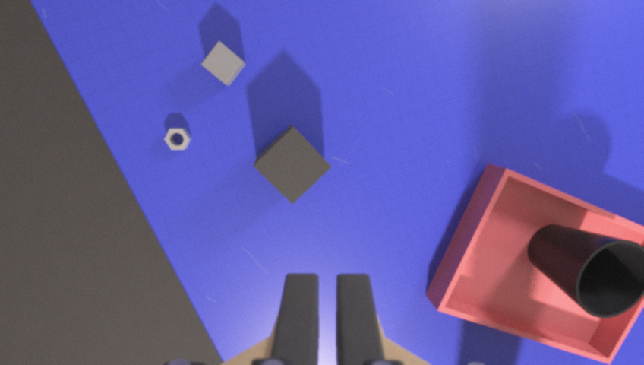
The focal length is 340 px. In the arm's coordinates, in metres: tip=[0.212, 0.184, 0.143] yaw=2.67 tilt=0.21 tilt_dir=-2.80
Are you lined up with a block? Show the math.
Block: at (292, 164)
Where the gripper would land: (290, 164)
Error right in the picture ≈ 0.001 m
Error up in the picture ≈ 0.000 m
Picture right, in the arm's axes = (cos(yaw), sin(yaw)) = (cos(2.67), sin(2.67)) = (-0.891, 0.454)
Picture up, in the arm's axes = (-sin(yaw), cos(yaw)) = (-0.454, -0.891)
Move = error right × picture right + error up × picture up = 0.001 × (-0.891, 0.454) + 0.000 × (-0.454, -0.891) = (-0.001, 0.000) m
New position = tip + move = (0.212, 0.184) + (-0.001, 0.000) = (0.211, 0.184) m
Distance to move = √((-0.001)² + 0.000²) = 0.001 m
Lined up (within 0.02 m)? 0.001 < 0.02, so yes
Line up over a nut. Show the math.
Nut: at (172, 142)
Where the gripper would land: (290, 164)
Error right in the picture ≈ -0.108 m
Error up in the picture ≈ 0.017 m
Picture right, in the arm's axes = (cos(yaw), sin(yaw)) = (cos(2.67), sin(2.67)) = (-0.891, 0.454)
Picture up, in the arm's axes = (-sin(yaw), cos(yaw)) = (-0.454, -0.891)
Move = error right × picture right + error up × picture up = -0.108 × (-0.891, 0.454) + 0.017 × (-0.454, -0.891) = (0.089, -0.064) m
New position = tip + move = (0.212, 0.184) + (0.089, -0.064) = (0.301, 0.120) m
Distance to move = √(0.089² + (-0.064)²) = 0.110 m
Lined up already (within 0.02 m)? 0.110 ≥ 0.02, so no
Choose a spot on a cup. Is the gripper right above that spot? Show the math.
Cup: at (601, 276)
Where the gripper would land: (290, 164)
Error right in the picture ≈ 0.330 m
Error up in the picture ≈ -0.128 m
Picture right, in the arm's axes = (cos(yaw), sin(yaw)) = (cos(2.67), sin(2.67)) = (-0.891, 0.454)
Picture up, in the arm's axes = (-sin(yaw), cos(yaw)) = (-0.454, -0.891)
Move = error right × picture right + error up × picture up = 0.330 × (-0.891, 0.454) + (-0.128) × (-0.454, -0.891) = (-0.236, 0.264) m
New position = tip + move = (0.212, 0.184) + (-0.236, 0.264) = (-0.024, 0.448) m
Distance to move = √((-0.236)² + 0.264²) = 0.354 m
Lined up (within 0.02 m)? 0.354 ≥ 0.02, so no
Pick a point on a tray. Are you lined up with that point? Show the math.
Tray: at (509, 273)
Where the gripper would land: (290, 164)
Error right in the picture ≈ 0.256 m
Error up in the picture ≈ -0.142 m
Picture right, in the arm's axes = (cos(yaw), sin(yaw)) = (cos(2.67), sin(2.67)) = (-0.891, 0.454)
Picture up, in the arm's axes = (-sin(yaw), cos(yaw)) = (-0.454, -0.891)
Move = error right × picture right + error up × picture up = 0.256 × (-0.891, 0.454) + (-0.142) × (-0.454, -0.891) = (-0.164, 0.243) m
New position = tip + move = (0.212, 0.184) + (-0.164, 0.243) = (0.048, 0.427) m
Distance to move = √((-0.164)² + 0.243²) = 0.293 m
Lined up (within 0.02 m)? 0.293 ≥ 0.02, so no
